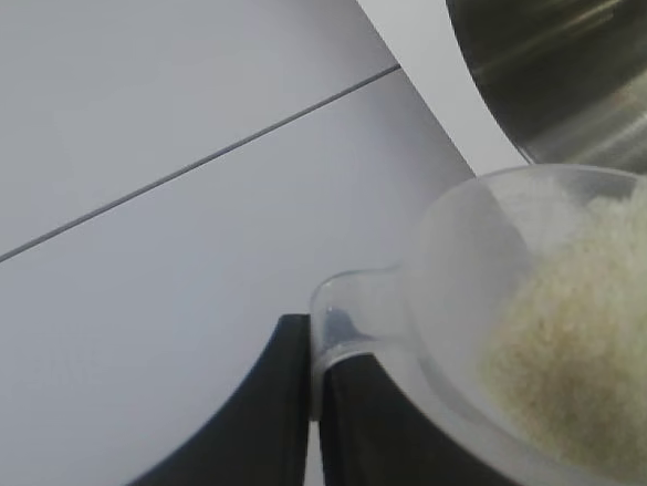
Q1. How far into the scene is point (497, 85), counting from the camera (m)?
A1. 0.271 m from the camera.

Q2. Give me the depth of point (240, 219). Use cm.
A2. Roughly 52.0 cm from the viewpoint.

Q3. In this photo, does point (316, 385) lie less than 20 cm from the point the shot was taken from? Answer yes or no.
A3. Yes

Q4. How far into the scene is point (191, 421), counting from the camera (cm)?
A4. Approximately 47.0 cm.

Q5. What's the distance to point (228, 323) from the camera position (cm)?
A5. Roughly 49.7 cm from the viewpoint.

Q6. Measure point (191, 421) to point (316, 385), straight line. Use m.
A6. I get 0.392 m.

